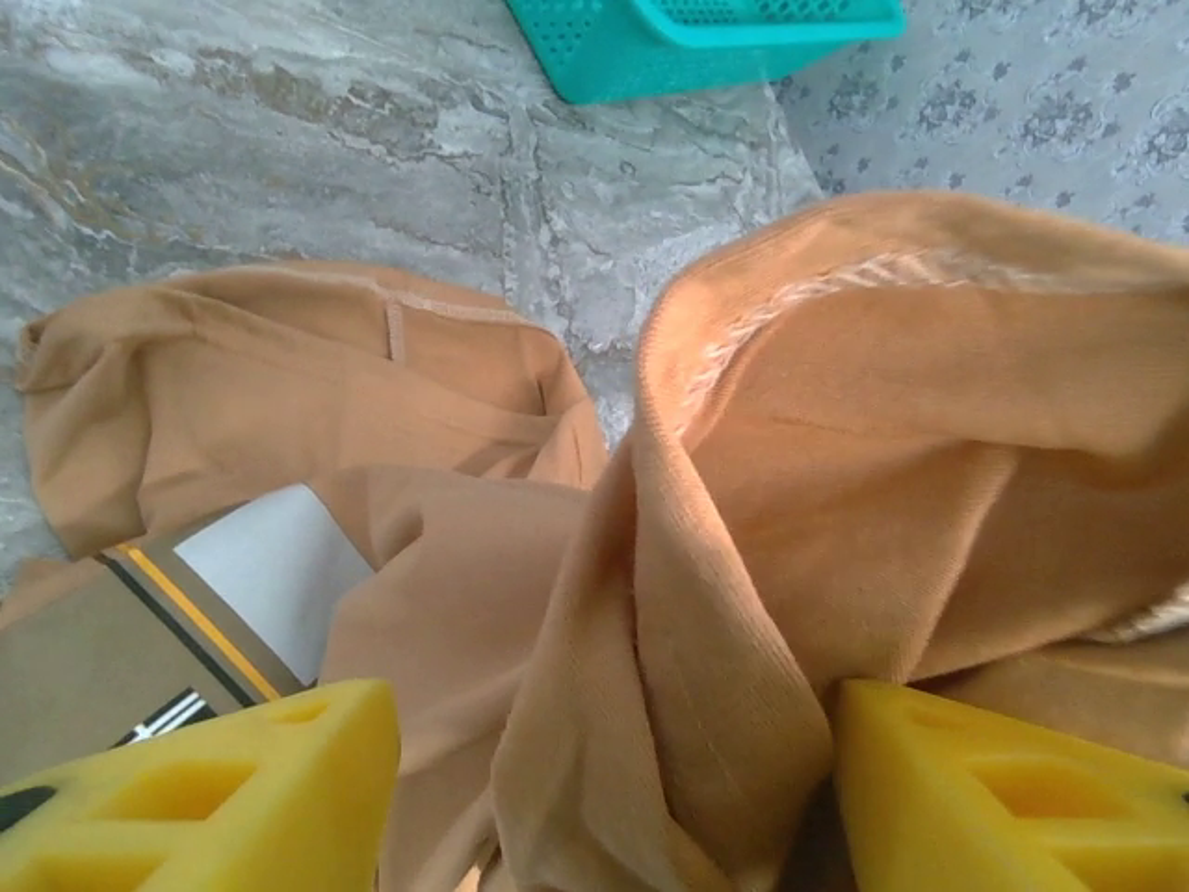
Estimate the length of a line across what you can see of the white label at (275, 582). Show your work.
Real span: about 4.4 cm
Edges: (241, 617), (335, 525)
Span in the image = sqrt((335 - 241)^2 + (617 - 525)^2) = 132 px
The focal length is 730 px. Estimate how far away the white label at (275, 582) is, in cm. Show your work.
Distance from the camera = focal length * real span / span in the image = 730 * 4.4 / 132 = 24.3 cm
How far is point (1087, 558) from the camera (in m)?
0.081
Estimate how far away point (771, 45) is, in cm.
44.6
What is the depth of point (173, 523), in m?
0.241
